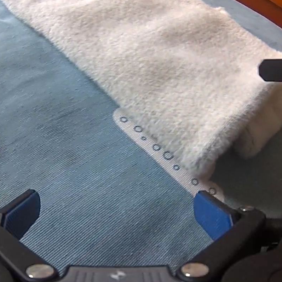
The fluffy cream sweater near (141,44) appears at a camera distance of 266 mm.
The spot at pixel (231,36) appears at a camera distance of 336 mm.
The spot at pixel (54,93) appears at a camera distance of 251 mm.
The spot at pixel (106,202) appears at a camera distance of 201 mm.
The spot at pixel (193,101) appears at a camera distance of 236 mm.
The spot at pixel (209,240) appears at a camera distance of 205 mm.
